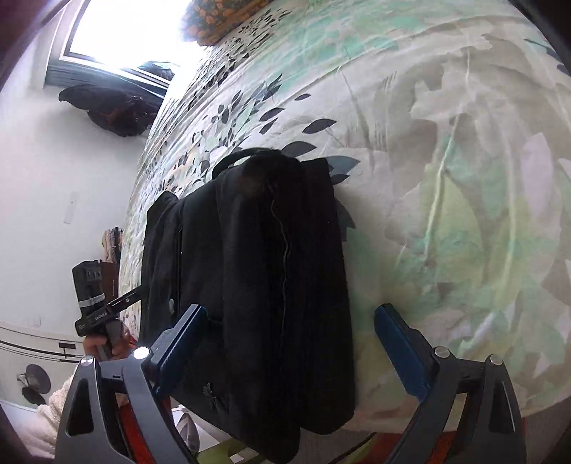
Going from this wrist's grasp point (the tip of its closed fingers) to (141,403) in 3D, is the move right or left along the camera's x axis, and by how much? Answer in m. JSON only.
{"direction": "left", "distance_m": 0.043}

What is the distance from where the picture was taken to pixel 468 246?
3.19 inches

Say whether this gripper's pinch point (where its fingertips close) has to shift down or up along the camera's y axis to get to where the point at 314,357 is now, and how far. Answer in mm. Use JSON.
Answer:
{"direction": "down", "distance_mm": 22}

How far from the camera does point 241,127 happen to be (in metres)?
0.262

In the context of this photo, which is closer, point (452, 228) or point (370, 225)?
point (452, 228)

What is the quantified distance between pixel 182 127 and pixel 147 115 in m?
2.263

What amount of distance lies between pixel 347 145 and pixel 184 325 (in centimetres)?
15.0

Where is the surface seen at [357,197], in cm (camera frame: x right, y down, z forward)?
(4.3, -3.0, 13.1)

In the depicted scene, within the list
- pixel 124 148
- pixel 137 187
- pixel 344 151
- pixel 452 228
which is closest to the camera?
pixel 452 228

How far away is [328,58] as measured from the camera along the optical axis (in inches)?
7.14

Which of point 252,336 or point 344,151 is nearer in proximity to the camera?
point 252,336

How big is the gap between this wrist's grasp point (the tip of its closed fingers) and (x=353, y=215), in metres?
0.067

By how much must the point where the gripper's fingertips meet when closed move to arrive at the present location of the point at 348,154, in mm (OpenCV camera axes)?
(40, -100, 10)

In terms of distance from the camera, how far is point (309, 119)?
17.2cm

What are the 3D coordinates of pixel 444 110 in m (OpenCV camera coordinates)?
(0.098, -0.085, 0.092)

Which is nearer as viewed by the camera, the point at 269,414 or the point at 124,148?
the point at 269,414

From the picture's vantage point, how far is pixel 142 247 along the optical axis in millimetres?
447

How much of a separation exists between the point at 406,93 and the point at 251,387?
8.12 inches

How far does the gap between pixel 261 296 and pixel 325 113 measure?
154 millimetres

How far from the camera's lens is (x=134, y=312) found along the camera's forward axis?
1.447 feet

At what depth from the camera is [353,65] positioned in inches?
6.03

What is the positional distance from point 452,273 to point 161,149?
767 millimetres

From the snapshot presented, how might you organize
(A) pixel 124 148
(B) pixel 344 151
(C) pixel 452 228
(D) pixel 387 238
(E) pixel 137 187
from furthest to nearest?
1. (A) pixel 124 148
2. (E) pixel 137 187
3. (B) pixel 344 151
4. (D) pixel 387 238
5. (C) pixel 452 228

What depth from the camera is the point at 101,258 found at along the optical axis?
155.5cm

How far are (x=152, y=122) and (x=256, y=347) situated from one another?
114.06 inches

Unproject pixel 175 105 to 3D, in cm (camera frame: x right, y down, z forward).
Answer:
(-47.4, -58.5, 69.0)

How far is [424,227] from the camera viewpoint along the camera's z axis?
0.099 meters
